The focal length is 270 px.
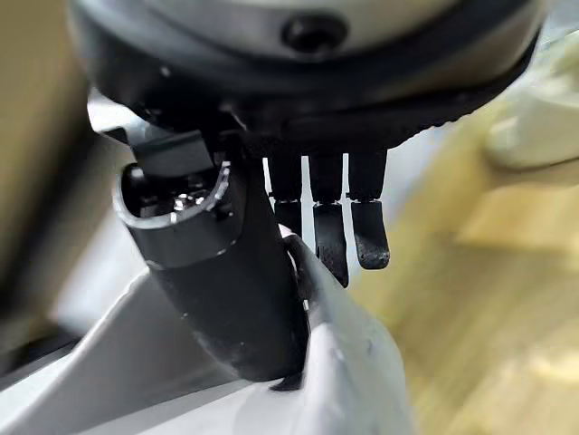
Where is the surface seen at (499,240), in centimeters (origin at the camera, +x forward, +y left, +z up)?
(27.0, -21.1, -1.5)

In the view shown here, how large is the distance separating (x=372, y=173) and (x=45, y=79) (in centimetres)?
18.5

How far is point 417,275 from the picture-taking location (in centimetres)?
31.3

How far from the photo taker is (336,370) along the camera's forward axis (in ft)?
0.22

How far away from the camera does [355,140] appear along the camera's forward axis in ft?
0.22

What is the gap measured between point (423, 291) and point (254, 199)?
0.975 ft

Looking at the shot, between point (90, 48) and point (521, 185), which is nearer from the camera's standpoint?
point (90, 48)

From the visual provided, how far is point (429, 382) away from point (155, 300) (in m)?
0.26

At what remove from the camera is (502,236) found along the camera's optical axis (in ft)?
0.88

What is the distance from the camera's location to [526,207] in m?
0.26

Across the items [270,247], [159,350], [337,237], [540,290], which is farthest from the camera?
[540,290]

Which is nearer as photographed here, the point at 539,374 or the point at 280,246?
the point at 280,246

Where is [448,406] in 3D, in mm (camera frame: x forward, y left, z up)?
(224, -133, -149)

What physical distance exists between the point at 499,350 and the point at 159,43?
28.6 centimetres

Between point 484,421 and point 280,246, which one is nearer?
point 280,246

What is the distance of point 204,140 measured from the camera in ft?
0.19

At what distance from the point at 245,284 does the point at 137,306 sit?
6.3 centimetres

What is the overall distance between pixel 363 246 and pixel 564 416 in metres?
0.16

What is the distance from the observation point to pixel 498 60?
0.155 feet

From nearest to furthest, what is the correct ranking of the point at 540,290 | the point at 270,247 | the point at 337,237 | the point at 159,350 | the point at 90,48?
1. the point at 90,48
2. the point at 270,247
3. the point at 159,350
4. the point at 337,237
5. the point at 540,290

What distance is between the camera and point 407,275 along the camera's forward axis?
0.32m

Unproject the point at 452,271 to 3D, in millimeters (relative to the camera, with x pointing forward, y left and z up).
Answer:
(292, -177, -49)

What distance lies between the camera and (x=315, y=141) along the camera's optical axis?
0.214 feet
